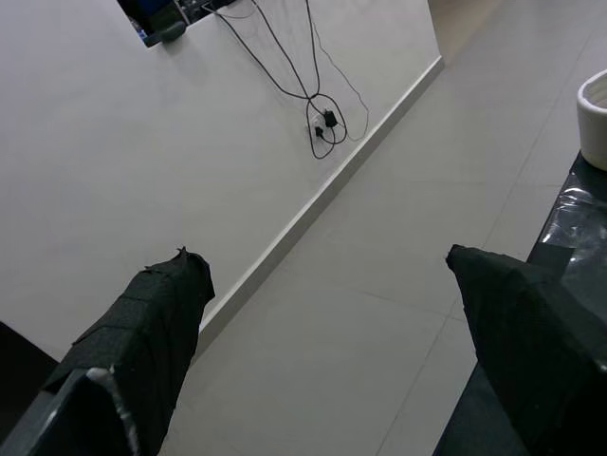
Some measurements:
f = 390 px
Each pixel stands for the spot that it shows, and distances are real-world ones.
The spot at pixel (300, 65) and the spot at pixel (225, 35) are 0.309 metres apart.
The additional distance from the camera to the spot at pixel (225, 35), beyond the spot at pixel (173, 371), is 1.110 metres.
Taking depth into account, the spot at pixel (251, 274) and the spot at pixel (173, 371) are 1.258 metres apart.
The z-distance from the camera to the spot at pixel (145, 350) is 0.067 metres.
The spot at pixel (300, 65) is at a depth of 1.398 metres.
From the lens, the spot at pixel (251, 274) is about 1.319 metres away.
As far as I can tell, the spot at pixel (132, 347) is 0.064 metres from the camera.
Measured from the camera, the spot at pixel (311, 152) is 1.480 metres away.
